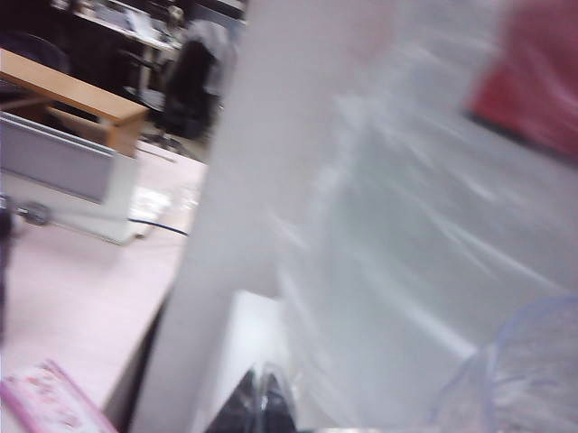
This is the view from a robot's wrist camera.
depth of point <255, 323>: 36.6 cm
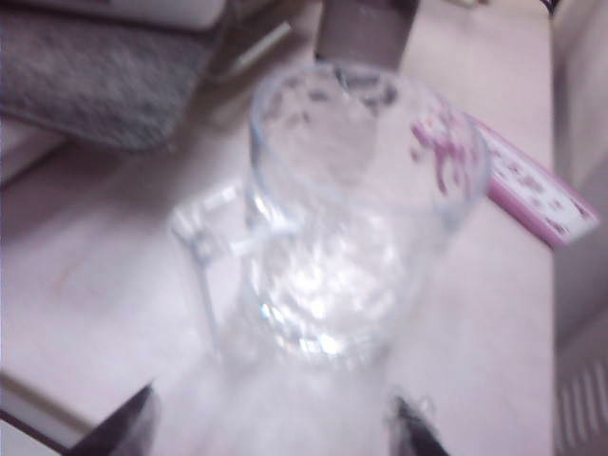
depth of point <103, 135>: 16.7 cm
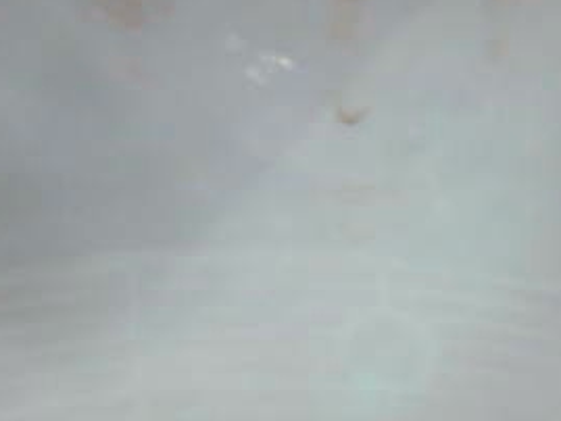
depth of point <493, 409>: 18.9 cm
